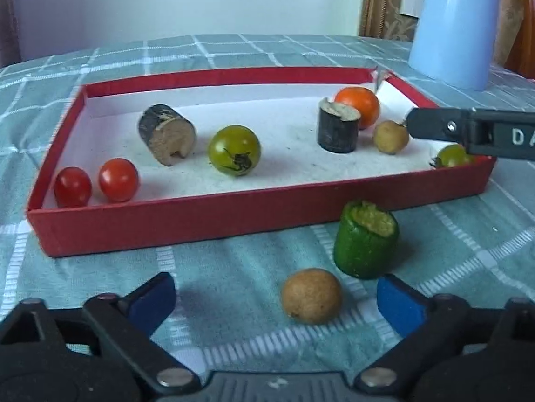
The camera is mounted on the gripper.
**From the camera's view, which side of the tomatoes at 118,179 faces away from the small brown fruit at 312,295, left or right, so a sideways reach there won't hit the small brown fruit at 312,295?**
left

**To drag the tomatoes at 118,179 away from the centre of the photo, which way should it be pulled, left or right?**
left

